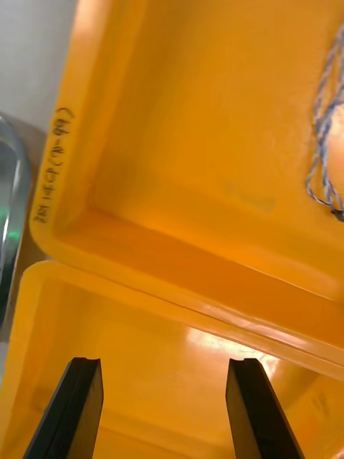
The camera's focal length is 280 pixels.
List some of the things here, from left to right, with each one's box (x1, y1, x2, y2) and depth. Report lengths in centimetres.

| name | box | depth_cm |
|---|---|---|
| yellow plastic tray | [0, 262, 344, 459] | 33.0 |
| yellow plastic tray | [31, 0, 344, 379] | 23.6 |
| blue white twisted cord | [305, 24, 344, 219] | 21.5 |

